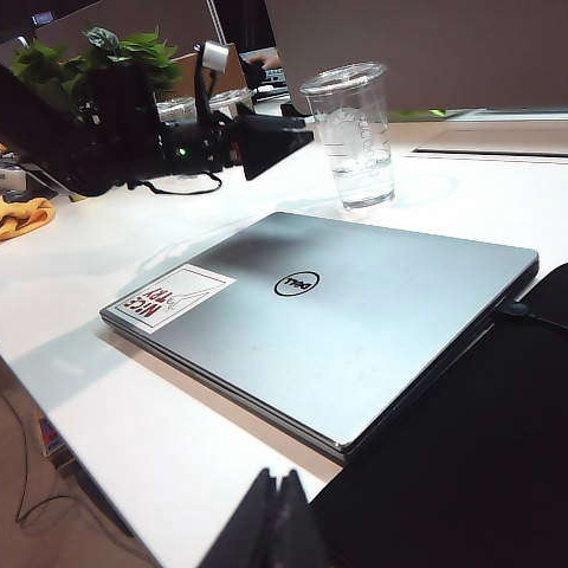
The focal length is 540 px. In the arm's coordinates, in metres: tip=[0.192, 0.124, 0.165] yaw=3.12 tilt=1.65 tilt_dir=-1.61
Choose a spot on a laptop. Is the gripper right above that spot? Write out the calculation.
Laptop: at (320, 322)
Where the gripper would land: below the picture
Offset right in the picture ~ -0.031 m
Offset up in the picture ~ 0.268 m
Picture right, in the arm's axes = (cos(yaw), sin(yaw)) = (cos(3.12), sin(3.12)) = (-1.000, 0.022)
Picture up, in the arm's axes = (-sin(yaw), cos(yaw)) = (-0.022, -1.000)
Move = offset right * picture right + offset up * picture up = -0.031 * (-1.000, 0.022) + 0.268 * (-0.022, -1.000) = (0.025, -0.269) m
Goal = tip + move = (0.192, 0.124) + (0.025, -0.269) = (0.217, -0.145) m
Distance to move = sqrt(0.025**2 + (-0.269)**2) = 0.270 m
Lined up (within 0.02 m)? 0.270 >= 0.02, so no
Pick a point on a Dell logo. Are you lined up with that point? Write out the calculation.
Dell logo: at (296, 283)
Where the gripper would land: below the picture
Offset right in the picture ~ -0.054 m
Offset up in the picture ~ 0.337 m
Picture right, in the arm's axes = (cos(yaw), sin(yaw)) = (cos(3.12), sin(3.12)) = (-1.000, 0.022)
Picture up, in the arm's axes = (-sin(yaw), cos(yaw)) = (-0.022, -1.000)
Move = offset right * picture right + offset up * picture up = -0.054 * (-1.000, 0.022) + 0.337 * (-0.022, -1.000) = (0.047, -0.338) m
Goal = tip + move = (0.192, 0.124) + (0.047, -0.338) = (0.239, -0.214) m
Distance to move = sqrt(0.047**2 + (-0.338)**2) = 0.341 m
Lined up (within 0.02 m)? 0.341 >= 0.02, so no
